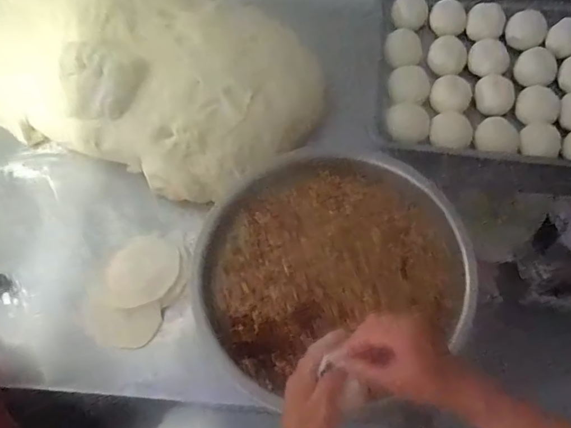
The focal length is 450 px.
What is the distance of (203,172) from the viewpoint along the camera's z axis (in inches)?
29.97

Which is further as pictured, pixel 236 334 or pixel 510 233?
pixel 510 233

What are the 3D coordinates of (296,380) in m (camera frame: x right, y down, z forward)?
(0.012, 0.164, 0.423)

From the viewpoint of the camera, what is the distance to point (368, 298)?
637 mm

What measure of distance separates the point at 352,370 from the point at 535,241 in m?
0.777

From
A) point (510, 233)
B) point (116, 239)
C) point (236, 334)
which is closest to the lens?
point (236, 334)

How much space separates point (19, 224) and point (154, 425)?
72.3 centimetres

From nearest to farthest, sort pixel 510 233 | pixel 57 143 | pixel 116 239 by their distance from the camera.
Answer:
1. pixel 116 239
2. pixel 57 143
3. pixel 510 233

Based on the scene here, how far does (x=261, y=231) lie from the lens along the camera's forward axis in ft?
2.212

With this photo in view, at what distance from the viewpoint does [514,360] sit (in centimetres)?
108.1

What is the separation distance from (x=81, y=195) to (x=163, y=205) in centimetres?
14.1

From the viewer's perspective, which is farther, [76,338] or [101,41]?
[101,41]

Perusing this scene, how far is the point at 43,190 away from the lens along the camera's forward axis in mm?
836

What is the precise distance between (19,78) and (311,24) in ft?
1.719

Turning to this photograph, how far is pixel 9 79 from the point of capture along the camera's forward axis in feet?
2.860

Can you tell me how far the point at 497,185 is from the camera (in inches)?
39.17

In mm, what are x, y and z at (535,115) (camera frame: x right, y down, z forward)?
(432, -167, 746)

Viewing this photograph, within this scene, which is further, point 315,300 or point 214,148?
point 214,148

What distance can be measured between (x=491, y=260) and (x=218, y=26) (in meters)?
0.794

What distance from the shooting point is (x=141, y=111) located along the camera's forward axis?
76.3cm

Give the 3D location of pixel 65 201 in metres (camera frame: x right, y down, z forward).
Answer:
(-0.366, -0.013, 0.823)

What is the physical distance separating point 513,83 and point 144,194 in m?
0.684

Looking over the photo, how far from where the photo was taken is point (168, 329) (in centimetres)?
70.8
